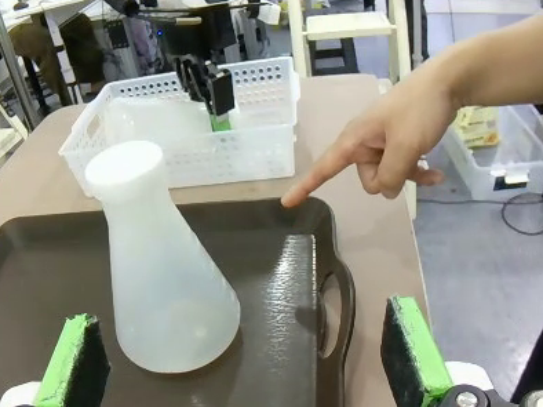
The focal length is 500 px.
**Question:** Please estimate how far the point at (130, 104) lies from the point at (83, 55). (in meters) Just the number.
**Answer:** 2.342

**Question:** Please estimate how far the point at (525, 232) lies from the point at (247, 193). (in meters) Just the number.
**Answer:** 1.483

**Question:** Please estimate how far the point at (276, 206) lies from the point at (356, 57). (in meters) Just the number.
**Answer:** 2.530

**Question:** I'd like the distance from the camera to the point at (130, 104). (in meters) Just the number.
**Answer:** 0.708

